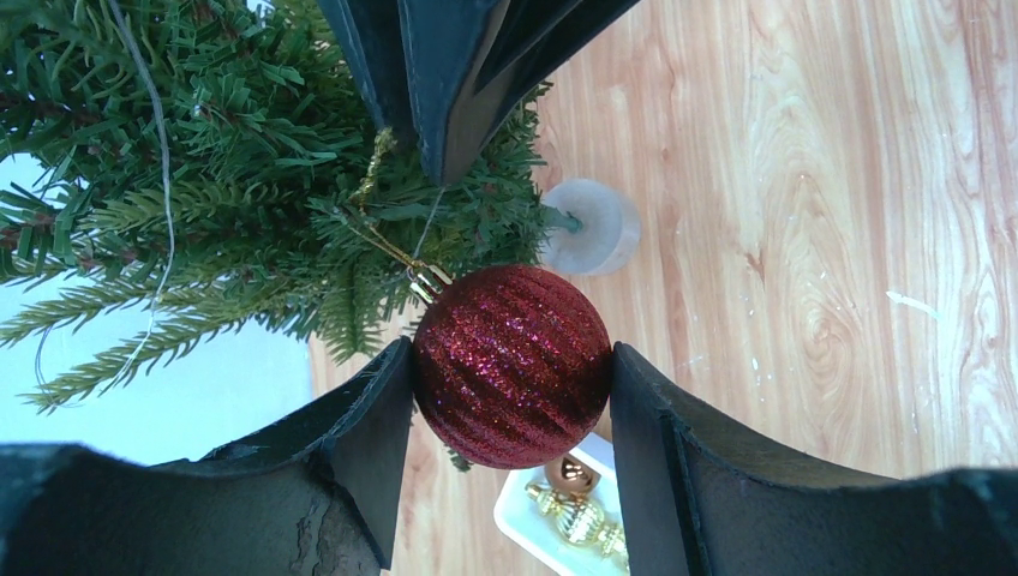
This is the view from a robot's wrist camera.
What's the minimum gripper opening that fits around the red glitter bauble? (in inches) 2.0 in
